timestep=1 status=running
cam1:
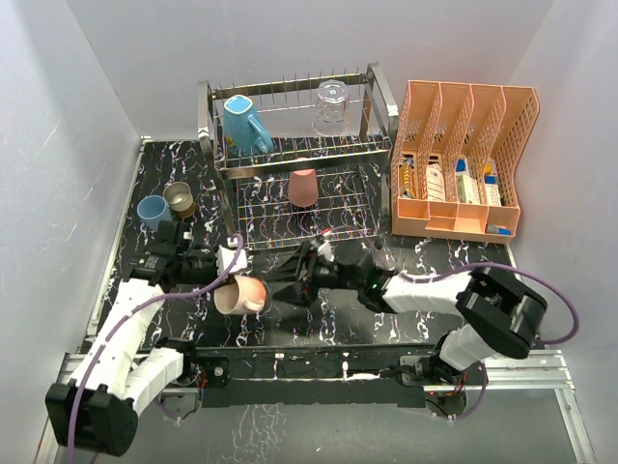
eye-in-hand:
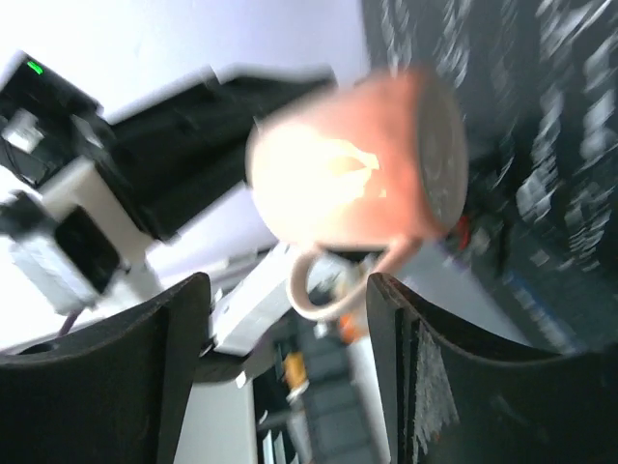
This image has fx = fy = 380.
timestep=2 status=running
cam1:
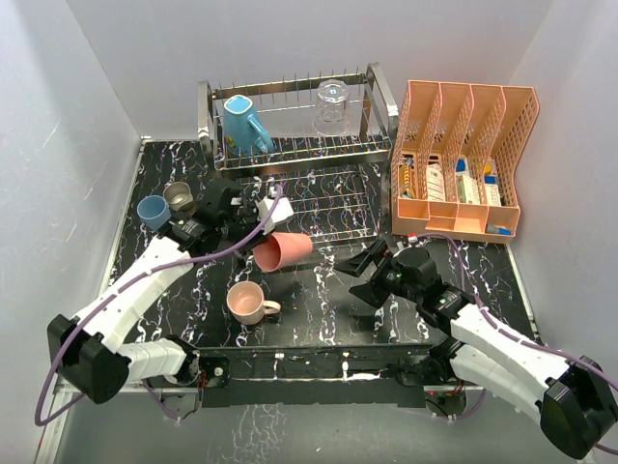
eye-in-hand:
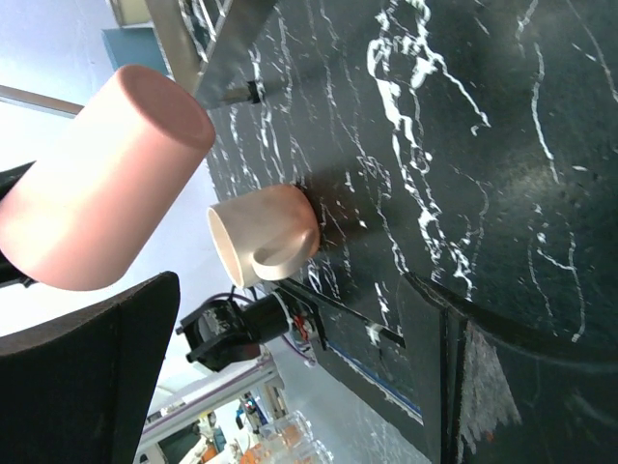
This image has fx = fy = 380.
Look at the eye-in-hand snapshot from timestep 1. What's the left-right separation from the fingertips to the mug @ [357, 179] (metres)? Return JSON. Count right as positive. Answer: {"right_m": 0.028}
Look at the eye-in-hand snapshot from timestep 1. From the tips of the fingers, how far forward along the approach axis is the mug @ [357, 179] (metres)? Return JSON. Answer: {"result_m": 0.034}
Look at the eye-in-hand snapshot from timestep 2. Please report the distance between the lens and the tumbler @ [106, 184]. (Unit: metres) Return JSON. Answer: {"result_m": 0.200}
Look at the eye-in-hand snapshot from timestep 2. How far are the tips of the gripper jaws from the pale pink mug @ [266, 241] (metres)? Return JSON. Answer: {"result_m": 0.197}
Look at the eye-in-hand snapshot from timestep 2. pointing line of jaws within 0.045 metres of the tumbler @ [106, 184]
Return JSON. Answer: {"result": false}
